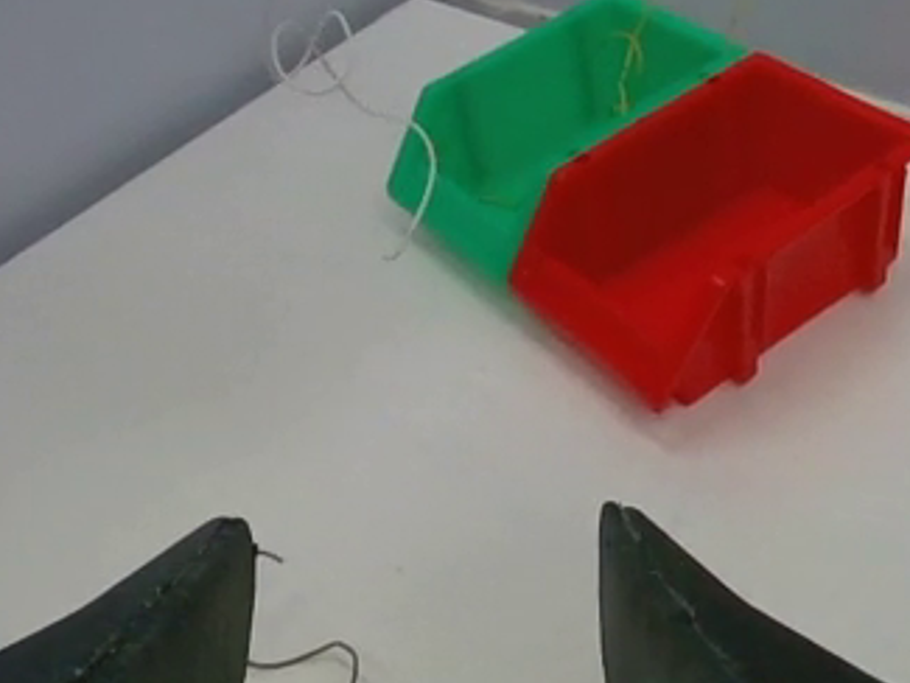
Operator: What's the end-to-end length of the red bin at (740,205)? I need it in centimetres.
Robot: 18.3 centimetres
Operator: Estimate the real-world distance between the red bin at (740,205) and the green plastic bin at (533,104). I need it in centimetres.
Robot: 14.1 centimetres
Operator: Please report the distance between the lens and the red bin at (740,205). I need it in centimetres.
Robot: 61.6 centimetres
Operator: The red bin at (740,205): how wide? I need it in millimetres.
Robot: 130 millimetres
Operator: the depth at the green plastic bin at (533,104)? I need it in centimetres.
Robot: 66.5 centimetres
